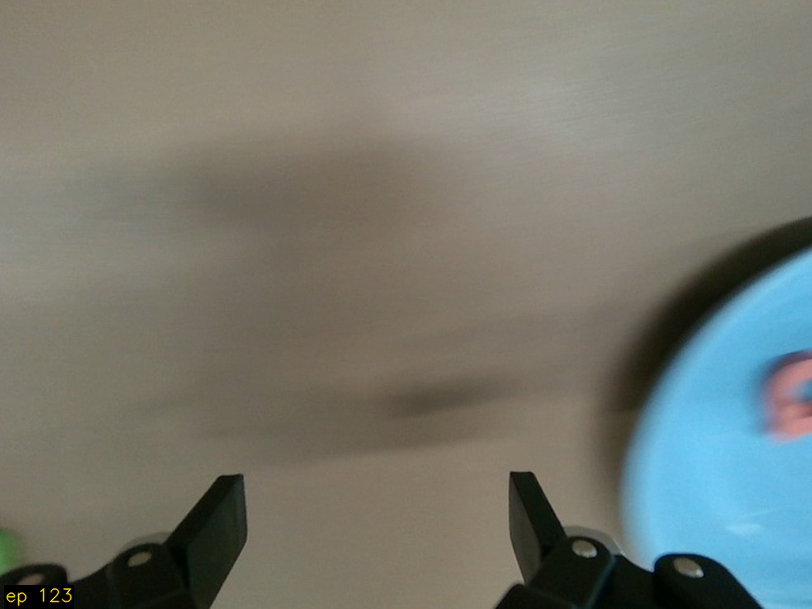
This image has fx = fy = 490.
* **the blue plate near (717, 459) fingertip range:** 14.8 cm
